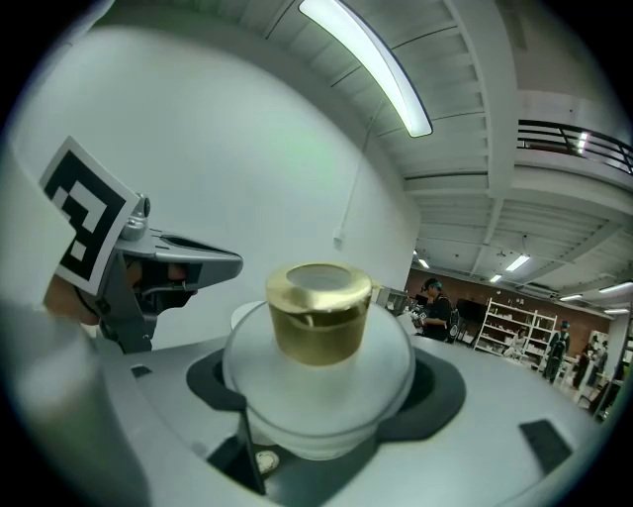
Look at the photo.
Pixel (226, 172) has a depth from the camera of 0.65 m.
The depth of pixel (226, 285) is 0.76 m.
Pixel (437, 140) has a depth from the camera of 1.00 m.
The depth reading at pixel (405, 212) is 1.90 m.
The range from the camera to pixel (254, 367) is 0.06 m.
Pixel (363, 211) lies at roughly 1.34 m from the camera.
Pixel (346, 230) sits 1.25 m from the camera.
